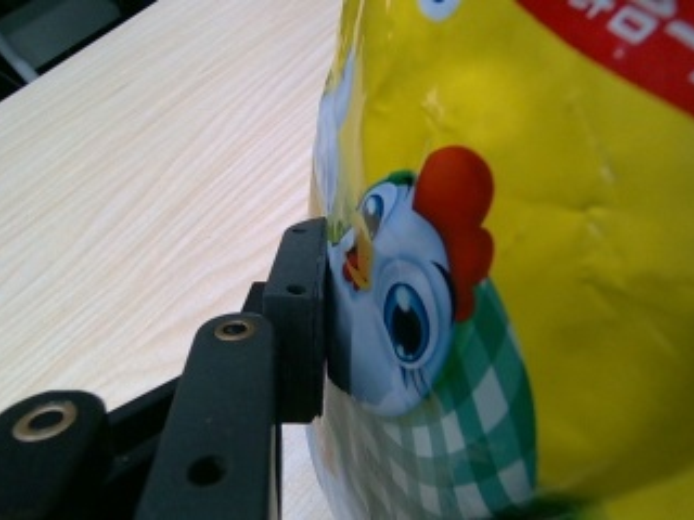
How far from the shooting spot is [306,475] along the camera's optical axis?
16.4 centimetres

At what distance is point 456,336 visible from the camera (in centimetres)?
6.0

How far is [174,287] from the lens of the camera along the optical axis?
0.233 m

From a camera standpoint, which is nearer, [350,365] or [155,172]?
[350,365]

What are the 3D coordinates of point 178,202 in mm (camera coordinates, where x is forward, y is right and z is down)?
(271, -96, -33)

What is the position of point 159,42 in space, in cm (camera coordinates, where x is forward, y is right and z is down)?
(40.8, -16.1, -18.8)

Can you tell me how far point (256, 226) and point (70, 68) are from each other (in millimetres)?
308

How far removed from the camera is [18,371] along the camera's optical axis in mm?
227

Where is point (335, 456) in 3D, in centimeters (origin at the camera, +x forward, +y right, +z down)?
(9.8, -0.2, 4.1)

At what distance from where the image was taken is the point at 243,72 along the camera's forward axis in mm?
340

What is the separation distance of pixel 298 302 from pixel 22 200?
0.317 m

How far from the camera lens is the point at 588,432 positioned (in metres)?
0.048

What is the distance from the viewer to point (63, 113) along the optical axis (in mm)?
373

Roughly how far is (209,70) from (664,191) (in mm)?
366

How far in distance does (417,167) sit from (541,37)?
2.1 centimetres

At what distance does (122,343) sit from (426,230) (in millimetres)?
200

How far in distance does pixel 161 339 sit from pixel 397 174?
18.2cm

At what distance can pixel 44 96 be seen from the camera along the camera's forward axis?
40.1cm

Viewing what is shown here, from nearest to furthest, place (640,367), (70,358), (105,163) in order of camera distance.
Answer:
(640,367) < (70,358) < (105,163)

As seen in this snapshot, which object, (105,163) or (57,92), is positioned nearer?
(105,163)

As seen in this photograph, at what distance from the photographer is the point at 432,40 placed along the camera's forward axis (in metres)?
0.060

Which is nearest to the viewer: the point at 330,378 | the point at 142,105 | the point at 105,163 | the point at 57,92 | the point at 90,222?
the point at 330,378
